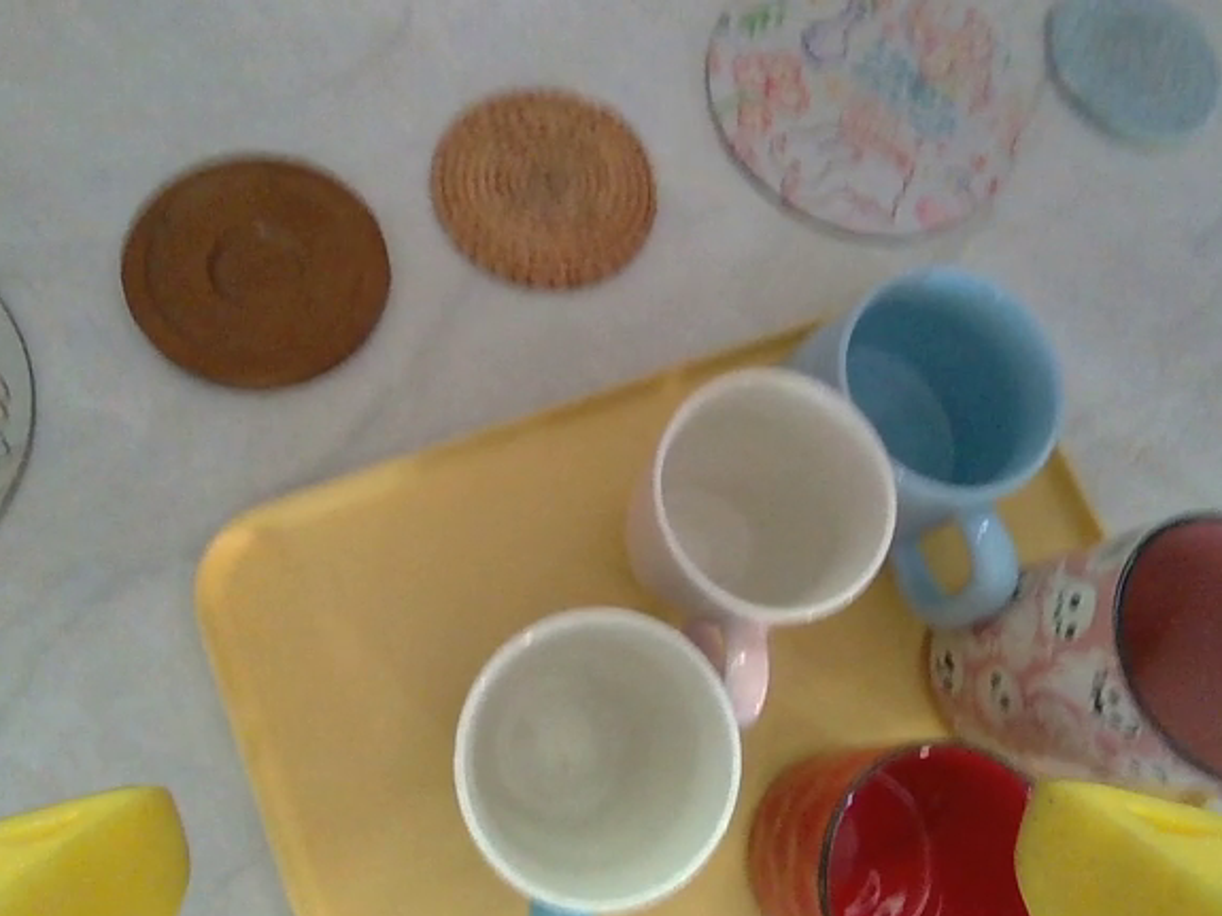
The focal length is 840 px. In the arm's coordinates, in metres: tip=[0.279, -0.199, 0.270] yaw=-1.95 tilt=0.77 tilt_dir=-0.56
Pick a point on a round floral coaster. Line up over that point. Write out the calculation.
Round floral coaster: at (876, 115)
Spot straight below the gripper: (494, 787)
Gap right in the image ≈ 0.192 m
Gap up in the image ≈ 0.335 m
Image right, in the arm's axes = (cos(yaw), sin(yaw)) = (cos(-1.95), sin(-1.95)) = (-0.370, -0.929)
Image up, in the arm's axes = (-sin(yaw), cos(yaw)) = (0.929, -0.370)
Move = gap right * image right + gap up * image up = 0.192 * (-0.370, -0.929) + 0.335 * (0.929, -0.370) = (0.240, -0.302) m
Target = tip + move = (0.279, -0.199) + (0.240, -0.302) = (0.519, -0.501) m
Distance to move = sqrt(0.240^2 + (-0.302)^2) = 0.386 m
Lined up to begin with (within 0.02 m)? 0.386 >= 0.02, so no
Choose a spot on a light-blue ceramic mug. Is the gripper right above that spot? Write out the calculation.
Light-blue ceramic mug: at (942, 360)
Spot straight below the gripper: (494, 787)
Gap right in the image ≈ 0.189 m
Gap up in the image ≈ 0.177 m
Image right, in the arm's axes = (cos(yaw), sin(yaw)) = (cos(-1.95), sin(-1.95)) = (-0.370, -0.929)
Image up, in the arm's axes = (-sin(yaw), cos(yaw)) = (0.929, -0.370)
Move = gap right * image right + gap up * image up = 0.189 * (-0.370, -0.929) + 0.177 * (0.929, -0.370) = (0.095, -0.241) m
Target = tip + move = (0.279, -0.199) + (0.095, -0.241) = (0.374, -0.440) m
Distance to move = sqrt(0.095^2 + (-0.241)^2) = 0.259 m
Lined up (within 0.02 m)? 0.259 >= 0.02, so no
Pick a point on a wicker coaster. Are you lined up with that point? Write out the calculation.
Wicker coaster: at (542, 179)
Spot straight below the gripper: (494, 787)
Gap right in the image ≈ 0.016 m
Gap up in the image ≈ 0.273 m
Image right, in the arm's axes = (cos(yaw), sin(yaw)) = (cos(-1.95), sin(-1.95)) = (-0.370, -0.929)
Image up, in the arm's axes = (-sin(yaw), cos(yaw)) = (0.929, -0.370)
Move = gap right * image right + gap up * image up = 0.016 * (-0.370, -0.929) + 0.273 * (0.929, -0.370) = (0.248, -0.116) m
Target = tip + move = (0.279, -0.199) + (0.248, -0.116) = (0.527, -0.315) m
Distance to move = sqrt(0.248^2 + (-0.116)^2) = 0.274 m
Lined up (within 0.02 m)? 0.274 >= 0.02, so no
